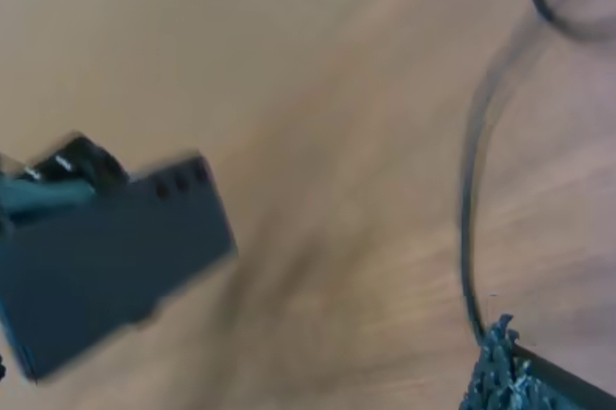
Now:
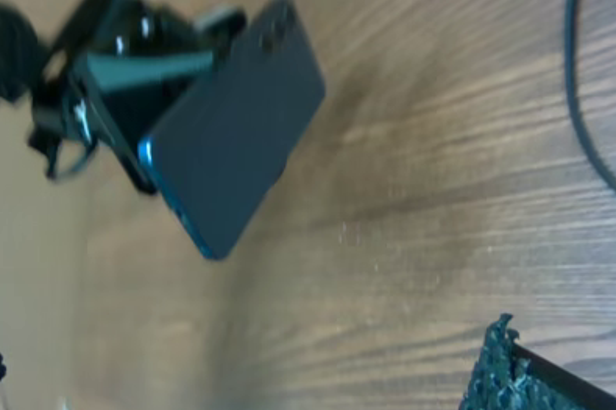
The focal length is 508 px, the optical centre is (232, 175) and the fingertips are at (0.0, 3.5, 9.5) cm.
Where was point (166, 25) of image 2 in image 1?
[85, 165]
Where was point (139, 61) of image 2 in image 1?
[41, 188]
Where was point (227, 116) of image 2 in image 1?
[93, 238]
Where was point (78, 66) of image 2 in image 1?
out of view
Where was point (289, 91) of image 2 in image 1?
[182, 237]
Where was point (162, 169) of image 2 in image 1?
out of view
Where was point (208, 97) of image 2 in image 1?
[71, 216]
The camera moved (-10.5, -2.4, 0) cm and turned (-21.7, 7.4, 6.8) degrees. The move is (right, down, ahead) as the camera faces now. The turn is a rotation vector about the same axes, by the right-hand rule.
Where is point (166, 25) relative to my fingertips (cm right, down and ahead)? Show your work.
In image 1: (85, 165)
Lens distortion: small
With the camera's turn undone = (85, 165) rotated by (21.7, -7.4, -6.8) degrees = (-18, -19)
Parallax in x = -18 - 166 = -184 px
Pixels from centre = -18 - 232 = -250 px
Depth = (focal length * move right - pixels from centre * move ahead) / parallax = (508 * (-10.5) - (-250) * 0) / (-184) = (-5334 - 0) / (-184) = -5334 / (-184) = 29.0 cm
Right of the camera = (x - centre x) * depth / focal length = (166 - 232) * 29.0 / 508 = -3.8 cm
Down from the camera = (y - centre y) * depth / focal length = (25 - 175) * 29.0 / 508 = -8.6 cm
Offset = (right, down, depth) - fingertips = (-3.8, -8.6, 29.0) - (0.0, 3.5, 9.5) = (-3.8, -12.1, 19.5) cm
Would closing now pinch that exact spot? no
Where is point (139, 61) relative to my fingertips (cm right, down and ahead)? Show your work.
In image 1: (41, 188)
Lens distortion: small
With the camera's turn undone = (41, 188) rotated by (21.7, -7.4, -6.8) degrees = (-62, 13)
Parallax in x = -62 - 139 = -201 px
Pixels from centre = -62 - 232 = -294 px
Depth = (focal length * move right - pixels from centre * move ahead) / parallax = (508 * (-10.5) - (-294) * 0) / (-201) = (-5334 - 0) / (-201) = -5334 / (-201) = 26.5 cm
Right of the camera = (x - centre x) * depth / focal length = (139 - 232) * 26.5 / 508 = -4.9 cm
Down from the camera = (y - centre y) * depth / focal length = (61 - 175) * 26.5 / 508 = -5.9 cm
Offset = (right, down, depth) - fingertips = (-4.9, -5.9, 26.5) - (0.0, 3.5, 9.5) = (-4.9, -9.4, 17.0) cm
Would closing now pinch that exact spot? no
